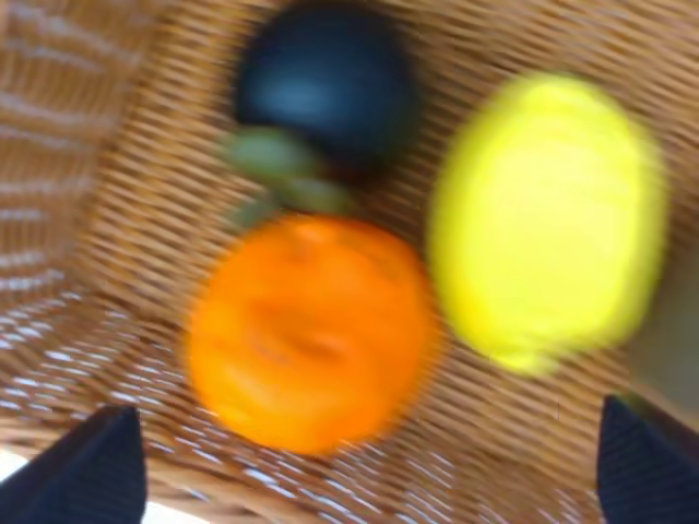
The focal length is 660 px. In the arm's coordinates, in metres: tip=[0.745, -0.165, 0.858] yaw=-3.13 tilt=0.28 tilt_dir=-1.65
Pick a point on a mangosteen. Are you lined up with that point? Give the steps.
Mangosteen: pixel (324, 90)
Where the gripper would land: (349, 309)
Gap right in the image ≈ -0.008 m
Gap up in the image ≈ 0.074 m
Image right, in the arm's axes = (cos(yaw), sin(yaw)) = (cos(-3.13), sin(-3.13)) = (-1.000, -0.012)
Image up, in the arm's axes = (-sin(yaw), cos(yaw)) = (0.012, -1.000)
Move = gap right · image right + gap up · image up = -0.008 · (-1.000, -0.012) + 0.074 · (0.012, -1.000) = (0.009, -0.074) m
New position = tip + move = (0.745, -0.165) + (0.009, -0.074) = (0.754, -0.239) m
Distance to move = √(0.009² + (-0.074)²) = 0.075 m
Lined up (within 0.02 m)? 0.075 ≥ 0.02, so no
